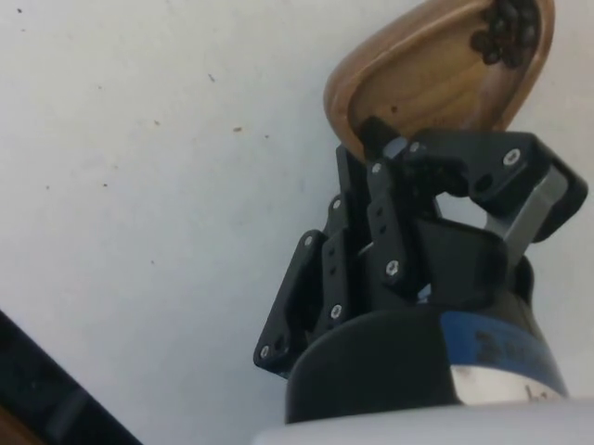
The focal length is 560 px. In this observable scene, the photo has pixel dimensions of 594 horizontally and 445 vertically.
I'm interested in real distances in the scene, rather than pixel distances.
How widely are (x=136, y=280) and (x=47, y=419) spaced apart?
328mm

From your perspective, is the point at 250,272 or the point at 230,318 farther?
the point at 230,318

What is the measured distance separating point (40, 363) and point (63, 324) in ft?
0.350

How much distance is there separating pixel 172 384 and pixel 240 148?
9.88 inches

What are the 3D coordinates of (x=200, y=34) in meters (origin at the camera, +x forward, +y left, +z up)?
(0.308, 0.053, 0.107)

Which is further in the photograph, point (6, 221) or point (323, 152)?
point (6, 221)

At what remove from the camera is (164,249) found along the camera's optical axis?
407 mm

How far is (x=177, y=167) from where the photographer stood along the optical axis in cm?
36.2

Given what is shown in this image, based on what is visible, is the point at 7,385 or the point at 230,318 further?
the point at 7,385

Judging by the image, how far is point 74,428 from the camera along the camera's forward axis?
64.0 centimetres

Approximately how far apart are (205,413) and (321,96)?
0.326m

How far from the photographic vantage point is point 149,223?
396 millimetres

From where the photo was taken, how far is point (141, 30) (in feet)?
1.031

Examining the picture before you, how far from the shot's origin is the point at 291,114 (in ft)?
1.064

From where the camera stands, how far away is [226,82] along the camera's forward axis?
321 mm

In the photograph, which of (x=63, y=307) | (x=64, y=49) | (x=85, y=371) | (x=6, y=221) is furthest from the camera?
(x=85, y=371)

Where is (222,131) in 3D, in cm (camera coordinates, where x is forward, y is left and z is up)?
(34.0, 4.6, 6.1)

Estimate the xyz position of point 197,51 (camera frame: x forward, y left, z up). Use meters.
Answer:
(0.315, 0.056, 0.100)

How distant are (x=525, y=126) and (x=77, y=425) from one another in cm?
56.2

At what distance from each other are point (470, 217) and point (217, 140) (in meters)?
0.160

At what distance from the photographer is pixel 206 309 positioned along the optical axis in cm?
43.4

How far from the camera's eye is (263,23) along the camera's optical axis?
29.8cm

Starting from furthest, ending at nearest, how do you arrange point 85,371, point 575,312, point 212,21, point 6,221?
point 85,371, point 6,221, point 575,312, point 212,21
